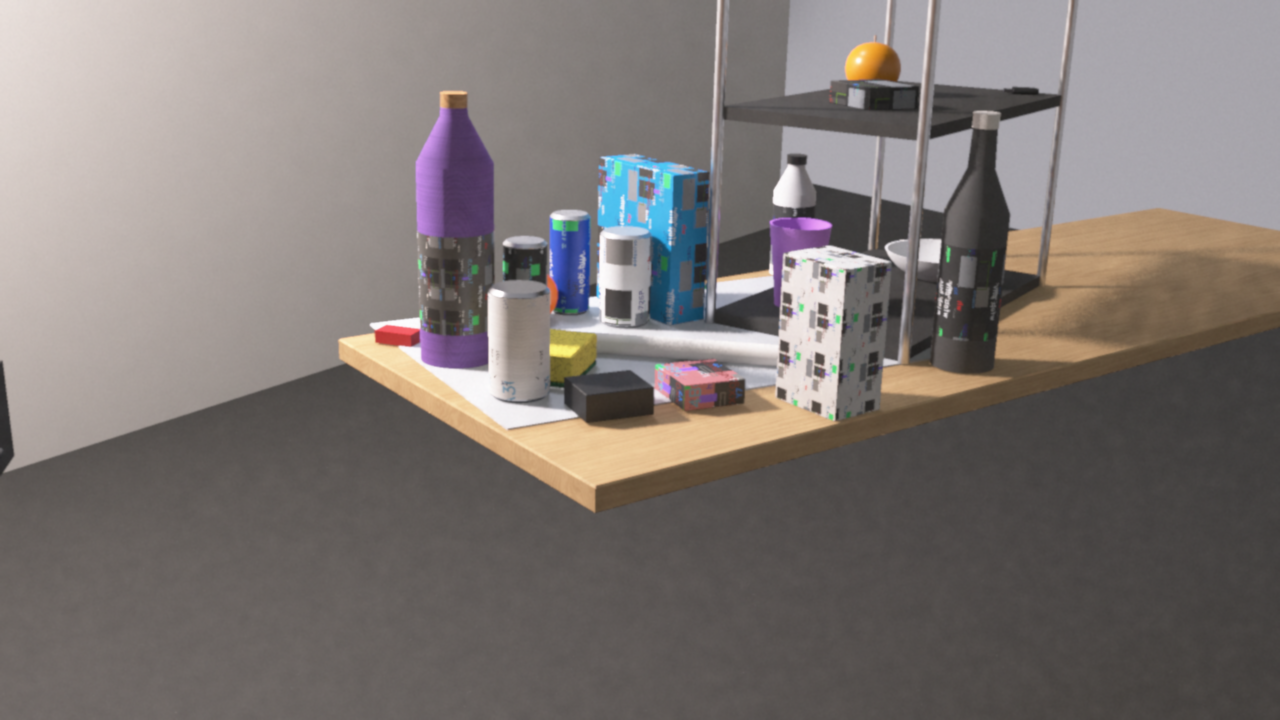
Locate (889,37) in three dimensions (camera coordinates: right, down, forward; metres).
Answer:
(0.381, -0.493, 2.046)

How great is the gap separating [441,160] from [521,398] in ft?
0.927

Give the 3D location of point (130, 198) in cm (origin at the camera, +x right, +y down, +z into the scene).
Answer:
(-138.6, -43.9, 364.3)

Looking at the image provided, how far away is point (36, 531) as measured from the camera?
3.151m

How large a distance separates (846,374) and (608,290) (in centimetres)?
41.6

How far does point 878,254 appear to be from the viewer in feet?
6.925

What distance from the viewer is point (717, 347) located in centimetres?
158.8

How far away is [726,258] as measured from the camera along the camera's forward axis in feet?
19.842

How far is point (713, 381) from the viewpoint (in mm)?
1439

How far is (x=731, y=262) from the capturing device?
597.5 cm

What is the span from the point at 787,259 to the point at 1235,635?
1887 mm

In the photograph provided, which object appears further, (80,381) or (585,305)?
(80,381)

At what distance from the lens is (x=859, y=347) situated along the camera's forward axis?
4.633 ft

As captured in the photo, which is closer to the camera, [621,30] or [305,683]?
[305,683]

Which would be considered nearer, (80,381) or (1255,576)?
(1255,576)

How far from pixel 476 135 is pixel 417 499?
6.585ft

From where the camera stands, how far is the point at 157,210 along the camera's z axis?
3722 mm
